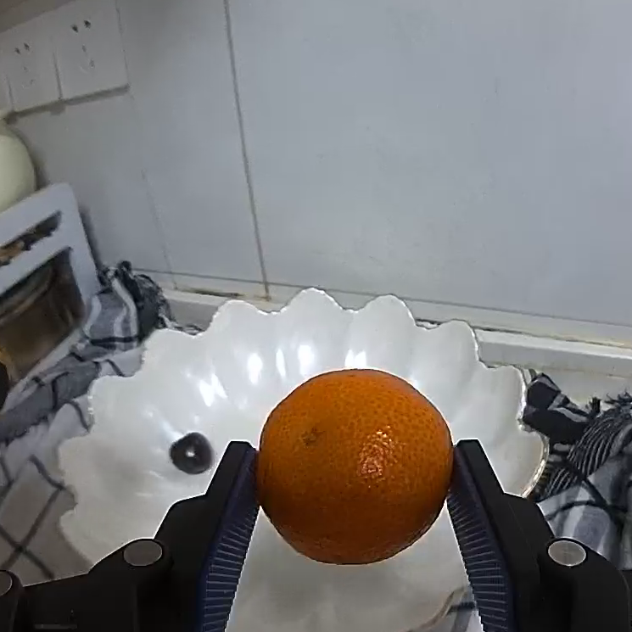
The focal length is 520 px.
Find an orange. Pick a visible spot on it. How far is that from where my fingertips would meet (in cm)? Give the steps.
Where the fingertips would meet: pixel (357, 456), depth ≈ 12.9 cm
Orange: pixel (356, 454), depth ≈ 10.4 cm
Forward = object depth - fingertip depth = 10.4 - 12.9 = -2.5 cm
Right of the fingertips ≈ 0.0 cm
Down from the fingertips ≈ -0.8 cm
Distance = √(forward² + right² + down²) = √((-2.5)² + 0.0² + (-0.8)²) = 2.6 cm
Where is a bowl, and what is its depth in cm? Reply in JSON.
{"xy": [220, 381], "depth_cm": 38.2}
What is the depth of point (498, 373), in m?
0.322
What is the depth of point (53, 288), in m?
0.450
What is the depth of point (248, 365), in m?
0.391
